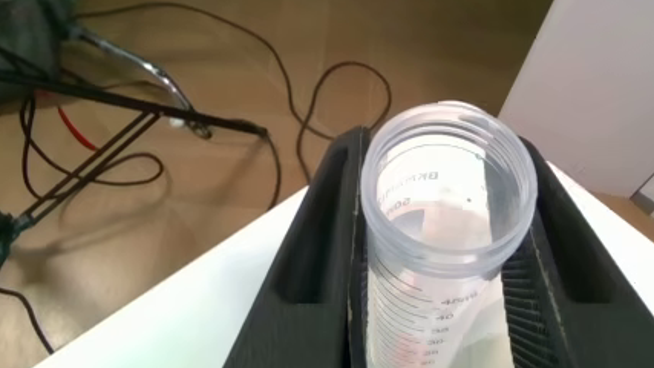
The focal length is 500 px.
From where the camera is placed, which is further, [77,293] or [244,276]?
[77,293]

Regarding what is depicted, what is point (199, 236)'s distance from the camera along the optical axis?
109.0 cm

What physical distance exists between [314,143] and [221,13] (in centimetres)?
59.6

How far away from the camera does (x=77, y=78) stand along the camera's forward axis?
1332mm

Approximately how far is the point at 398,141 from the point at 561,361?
0.163 ft

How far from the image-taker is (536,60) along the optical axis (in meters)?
0.921

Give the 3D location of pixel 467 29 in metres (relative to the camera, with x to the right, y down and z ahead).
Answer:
(0.466, -0.508, 1.577)

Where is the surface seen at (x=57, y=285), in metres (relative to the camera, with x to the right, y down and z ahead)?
(-0.518, 0.197, 1.025)

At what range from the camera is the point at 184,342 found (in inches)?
9.29

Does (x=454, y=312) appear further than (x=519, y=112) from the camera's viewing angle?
No

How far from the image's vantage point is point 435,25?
62.16 inches

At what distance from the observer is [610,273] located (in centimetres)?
7.8

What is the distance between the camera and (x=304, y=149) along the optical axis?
4.130 ft

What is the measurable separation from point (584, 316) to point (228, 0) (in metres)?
1.681

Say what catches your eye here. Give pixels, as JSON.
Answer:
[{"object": "empty clear tube", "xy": [434, 259]}]

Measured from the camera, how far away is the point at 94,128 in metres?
1.240

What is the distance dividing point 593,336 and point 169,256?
1.064m

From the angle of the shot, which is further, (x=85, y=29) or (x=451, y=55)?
(x=451, y=55)
